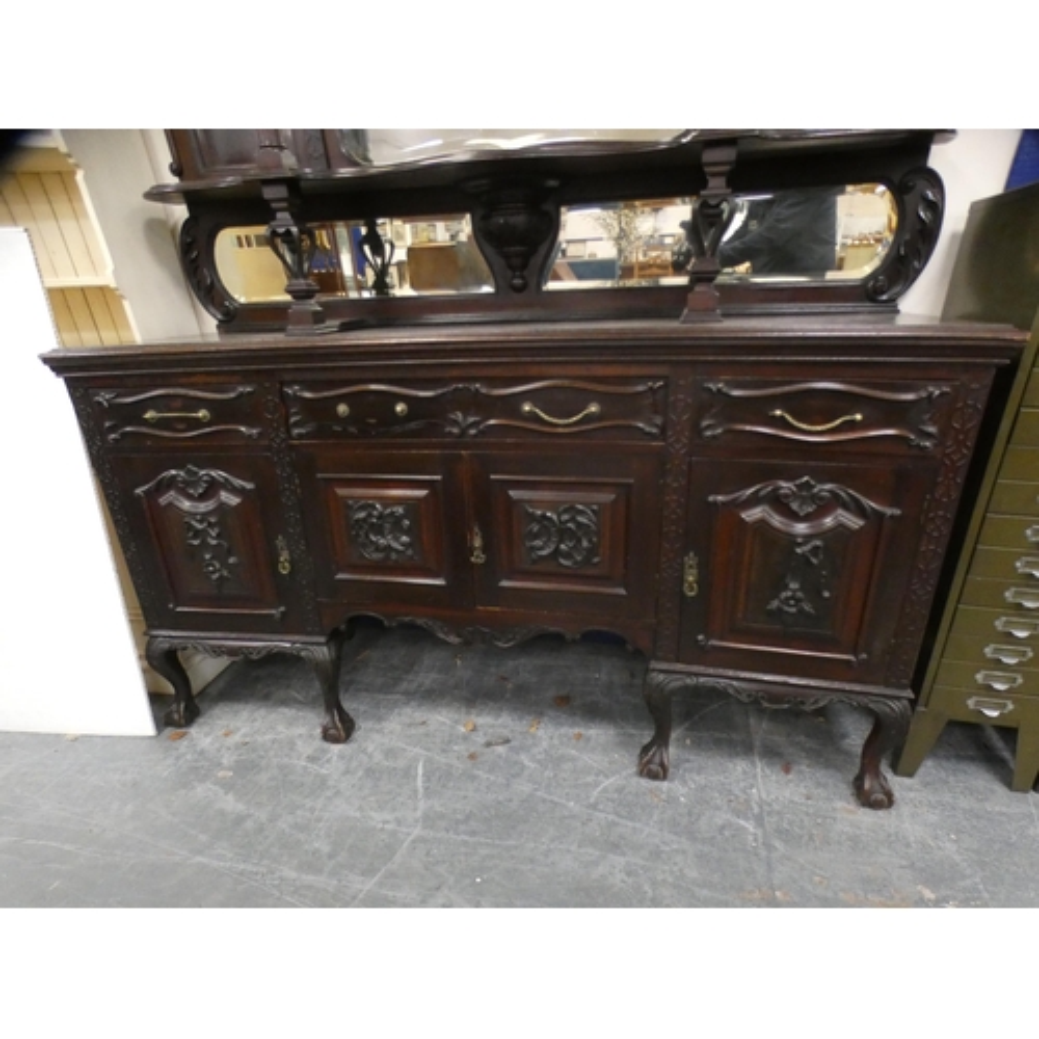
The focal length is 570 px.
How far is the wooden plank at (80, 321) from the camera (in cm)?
165.4
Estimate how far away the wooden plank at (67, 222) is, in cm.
151.3
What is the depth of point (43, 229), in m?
1.513
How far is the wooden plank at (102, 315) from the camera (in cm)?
165.0
